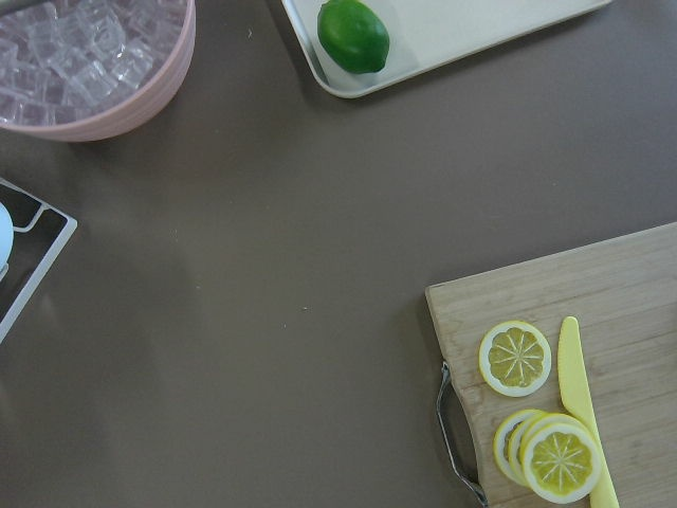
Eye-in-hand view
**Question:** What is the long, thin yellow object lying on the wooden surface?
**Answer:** It is a yellow knife.

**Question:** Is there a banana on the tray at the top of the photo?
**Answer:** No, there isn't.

**Question:** What's the camera depth reading for the lemon slices at pixel (540,430) (millimeters)? Roughly is fine. Write numbers in words.
**Answer:** Three hundred sixty-five millimetres

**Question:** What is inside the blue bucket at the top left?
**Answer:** The bucket is pink; it holds ice cubes.

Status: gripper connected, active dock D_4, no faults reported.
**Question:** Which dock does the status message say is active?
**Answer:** The active dock is D_4.

